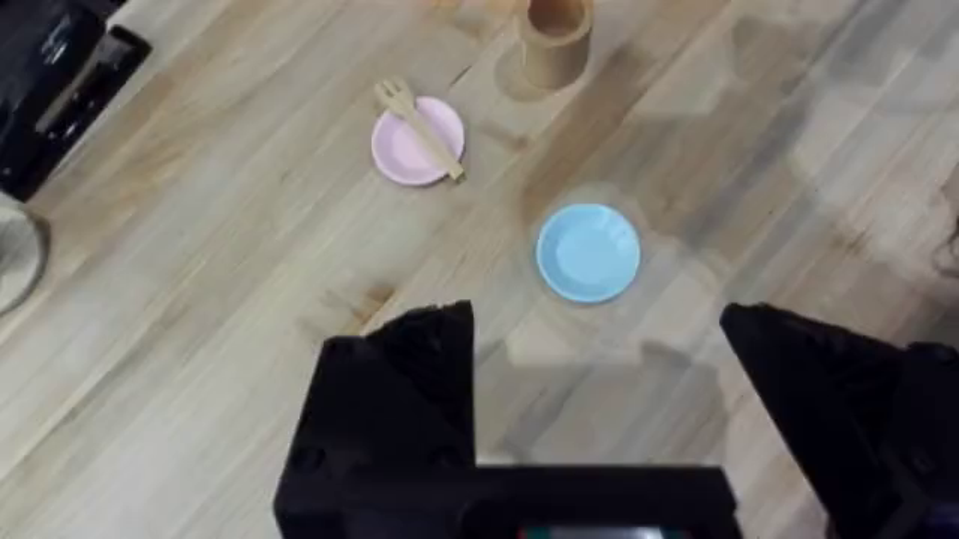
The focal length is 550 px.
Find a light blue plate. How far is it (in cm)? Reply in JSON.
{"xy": [588, 246], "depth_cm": 43.1}
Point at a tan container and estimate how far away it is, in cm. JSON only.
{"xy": [561, 50], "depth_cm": 42.0}
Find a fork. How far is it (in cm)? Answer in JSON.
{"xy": [394, 95], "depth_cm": 46.1}
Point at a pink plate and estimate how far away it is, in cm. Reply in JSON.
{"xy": [405, 162], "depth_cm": 46.4}
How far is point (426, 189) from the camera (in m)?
0.46
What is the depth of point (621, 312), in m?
0.42
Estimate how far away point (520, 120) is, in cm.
46.6
